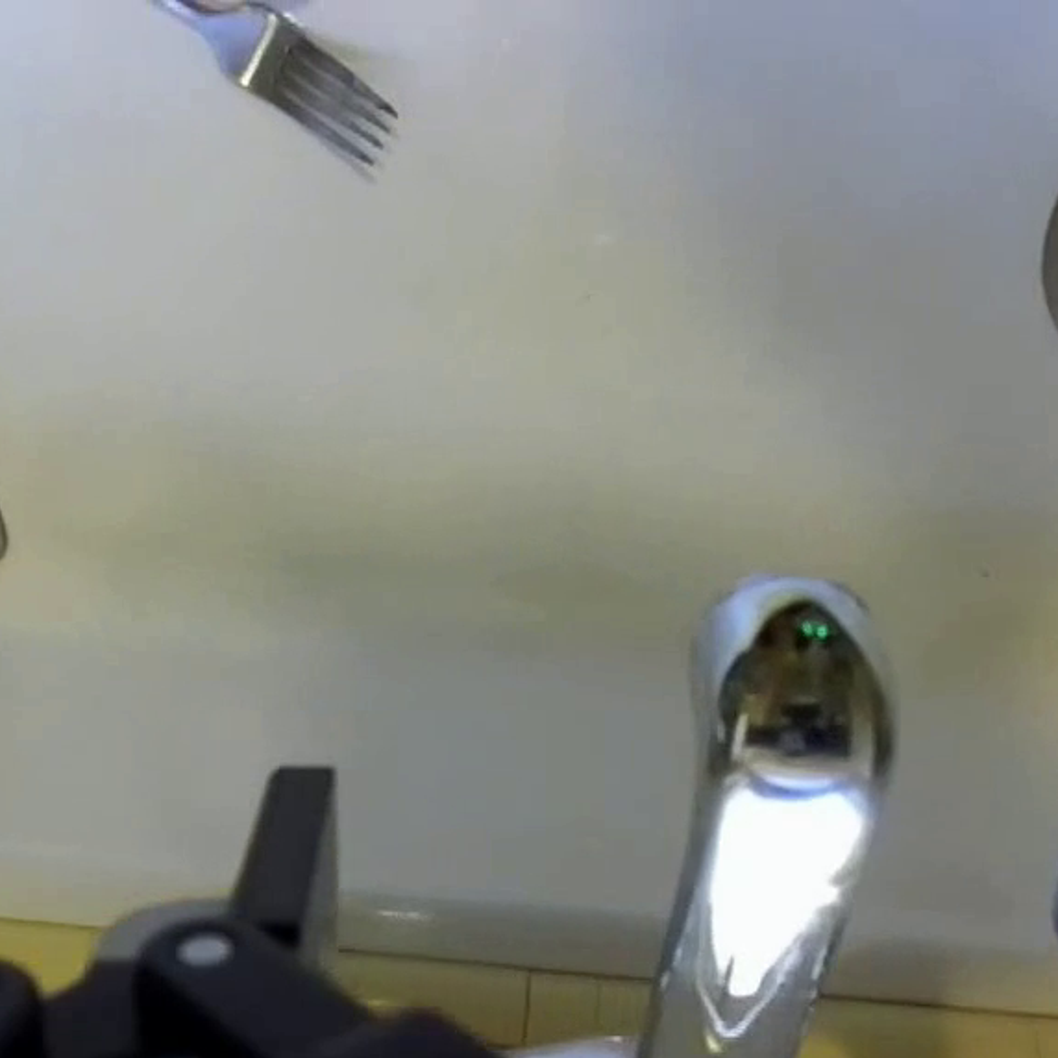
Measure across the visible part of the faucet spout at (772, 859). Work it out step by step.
True size: about 2.6 cm
Edge pixels: (689, 847), (859, 873)
Apparent size = sqrt((859 - 689)^2 + (873 - 847)^2) = 172 px
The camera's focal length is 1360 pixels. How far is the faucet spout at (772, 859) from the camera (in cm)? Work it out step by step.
Distance = focal length * true size / apparent size = 1360 * 2.6 / 172 = 20.6 cm
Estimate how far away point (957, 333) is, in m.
0.54
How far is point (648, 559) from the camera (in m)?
0.58
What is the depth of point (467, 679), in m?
0.59
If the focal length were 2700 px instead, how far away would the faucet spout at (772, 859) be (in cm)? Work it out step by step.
Distance = focal length * true size / apparent size = 2700 * 2.6 / 172 = 40.8 cm
